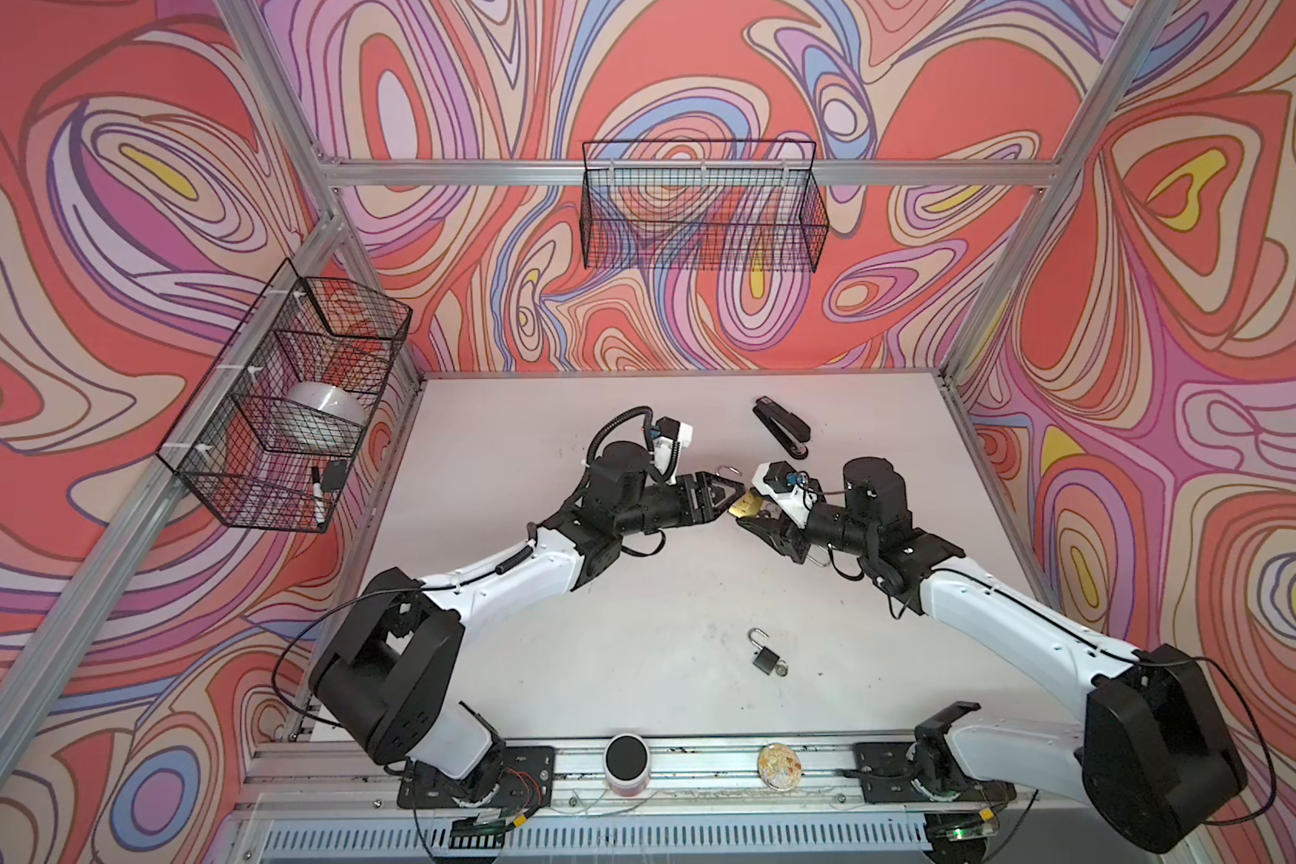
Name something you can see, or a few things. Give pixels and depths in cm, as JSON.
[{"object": "white tape roll", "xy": [326, 416], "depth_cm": 70.7}]
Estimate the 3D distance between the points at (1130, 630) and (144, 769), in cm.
124.3
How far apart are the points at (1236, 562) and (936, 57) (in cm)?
77.1
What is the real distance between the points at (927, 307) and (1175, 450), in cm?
54.3
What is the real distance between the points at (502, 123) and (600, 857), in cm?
104.3
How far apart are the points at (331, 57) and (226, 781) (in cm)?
98.5
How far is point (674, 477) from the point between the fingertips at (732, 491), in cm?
11.0
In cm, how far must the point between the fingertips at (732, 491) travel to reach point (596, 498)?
22.5
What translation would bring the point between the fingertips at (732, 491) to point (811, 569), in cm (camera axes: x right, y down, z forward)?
15.2, 14.9, 15.4
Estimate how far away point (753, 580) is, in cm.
93.3
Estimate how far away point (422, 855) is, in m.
0.684
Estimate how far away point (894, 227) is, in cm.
104.0
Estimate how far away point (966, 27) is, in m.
0.808
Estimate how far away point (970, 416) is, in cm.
123.4
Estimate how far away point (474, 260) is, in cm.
107.0
